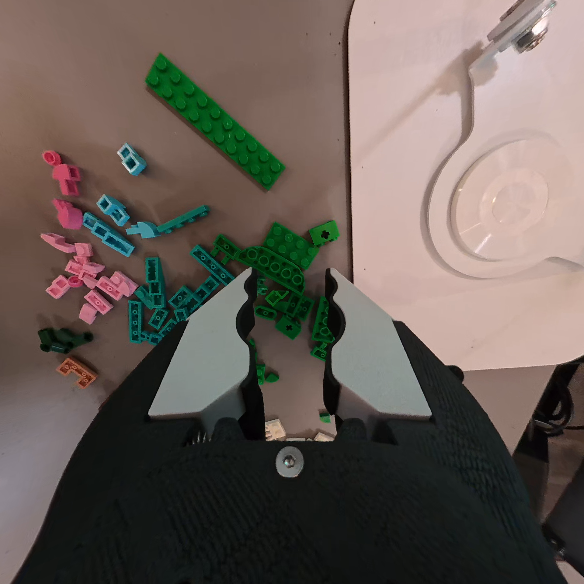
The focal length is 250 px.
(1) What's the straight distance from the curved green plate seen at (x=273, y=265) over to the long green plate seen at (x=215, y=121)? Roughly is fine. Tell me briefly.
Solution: Around 8 cm.
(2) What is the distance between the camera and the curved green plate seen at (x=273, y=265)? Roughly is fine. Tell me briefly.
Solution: Roughly 16 cm.
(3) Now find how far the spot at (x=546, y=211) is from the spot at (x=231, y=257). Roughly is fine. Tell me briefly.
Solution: Roughly 18 cm.
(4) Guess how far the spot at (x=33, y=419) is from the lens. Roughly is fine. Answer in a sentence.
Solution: It's about 20 cm away.
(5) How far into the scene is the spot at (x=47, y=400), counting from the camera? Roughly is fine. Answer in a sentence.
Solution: The depth is 20 cm.
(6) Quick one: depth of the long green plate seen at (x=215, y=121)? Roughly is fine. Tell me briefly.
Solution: Estimated at 13 cm.
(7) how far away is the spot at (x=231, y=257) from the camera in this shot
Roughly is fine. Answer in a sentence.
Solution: The depth is 15 cm.
